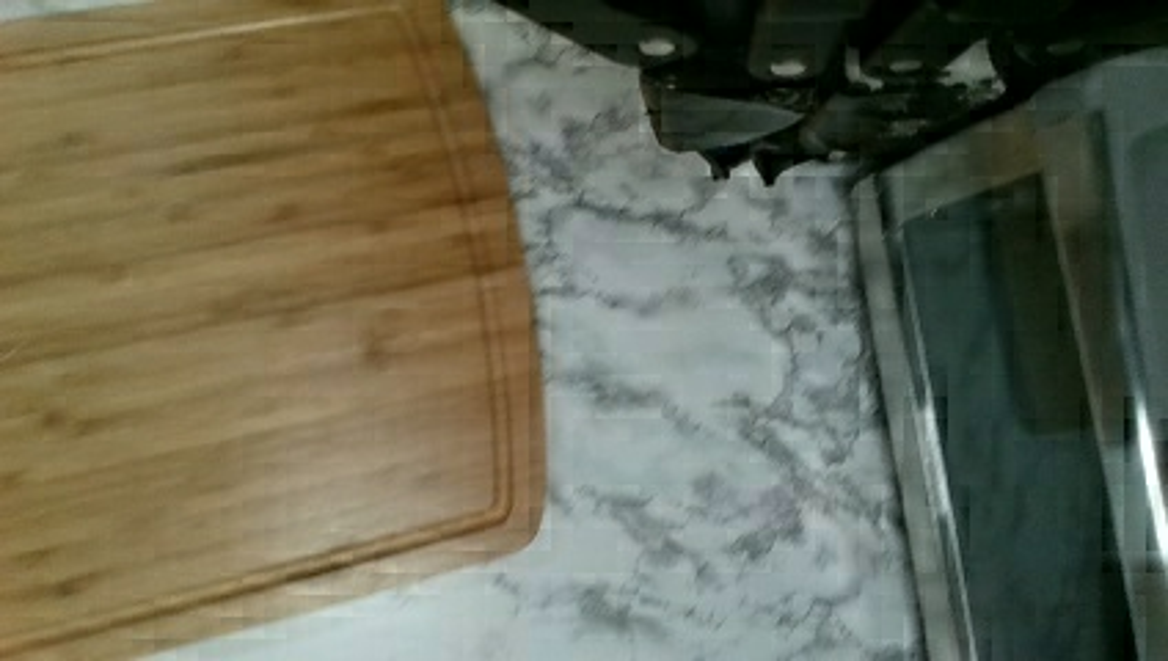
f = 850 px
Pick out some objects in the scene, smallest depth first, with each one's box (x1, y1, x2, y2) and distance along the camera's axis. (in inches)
1. wooden cutting board: [0, 0, 543, 658]; 15.8 in
2. stainless steel stove: [854, 50, 1168, 661]; 17.2 in

